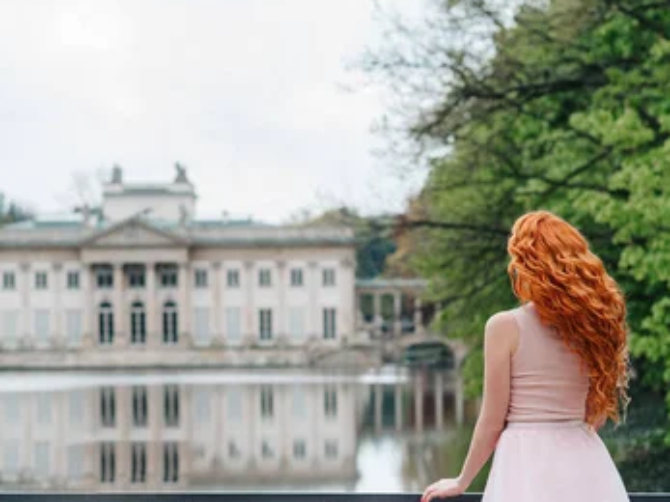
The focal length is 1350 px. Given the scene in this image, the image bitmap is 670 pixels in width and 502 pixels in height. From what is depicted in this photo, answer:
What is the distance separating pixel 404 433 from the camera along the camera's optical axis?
105ft

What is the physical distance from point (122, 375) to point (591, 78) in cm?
5110

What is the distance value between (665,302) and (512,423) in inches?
404

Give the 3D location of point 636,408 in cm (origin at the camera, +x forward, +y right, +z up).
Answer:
(2969, 662, -346)

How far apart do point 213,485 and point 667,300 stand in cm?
1218

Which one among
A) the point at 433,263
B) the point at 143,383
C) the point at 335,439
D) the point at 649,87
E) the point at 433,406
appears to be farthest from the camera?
the point at 143,383

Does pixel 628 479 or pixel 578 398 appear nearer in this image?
pixel 578 398

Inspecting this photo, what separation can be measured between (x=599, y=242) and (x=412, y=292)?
13.7 m

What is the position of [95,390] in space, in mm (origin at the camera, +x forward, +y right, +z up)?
(51534, -9175, -5363)

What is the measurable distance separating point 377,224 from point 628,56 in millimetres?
4773

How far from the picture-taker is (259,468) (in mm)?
26767

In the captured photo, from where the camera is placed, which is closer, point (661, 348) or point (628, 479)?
point (661, 348)

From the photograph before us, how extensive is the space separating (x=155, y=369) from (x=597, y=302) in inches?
2895

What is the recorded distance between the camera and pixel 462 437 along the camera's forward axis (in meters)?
30.1

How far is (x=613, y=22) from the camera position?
18.2m

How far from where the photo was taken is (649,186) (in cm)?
1391

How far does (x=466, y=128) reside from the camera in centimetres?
2103

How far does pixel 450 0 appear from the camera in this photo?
2025 centimetres

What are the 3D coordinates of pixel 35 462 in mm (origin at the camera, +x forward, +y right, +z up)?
(27098, -6046, -4269)

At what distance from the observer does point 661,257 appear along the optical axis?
1297 cm

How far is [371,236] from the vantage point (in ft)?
70.1

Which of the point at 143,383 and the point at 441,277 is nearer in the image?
the point at 441,277

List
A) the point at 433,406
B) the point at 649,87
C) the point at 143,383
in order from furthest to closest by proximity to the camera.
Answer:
the point at 143,383
the point at 433,406
the point at 649,87
